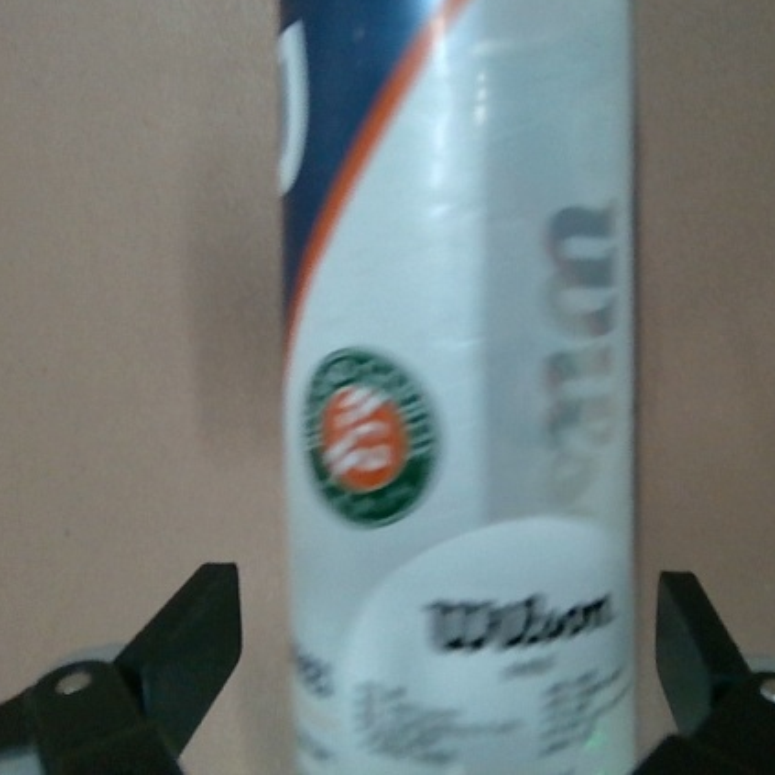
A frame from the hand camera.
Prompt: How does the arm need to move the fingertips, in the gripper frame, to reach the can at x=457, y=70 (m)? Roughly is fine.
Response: 0.00 to the right / 0.11 up / 0.04 back

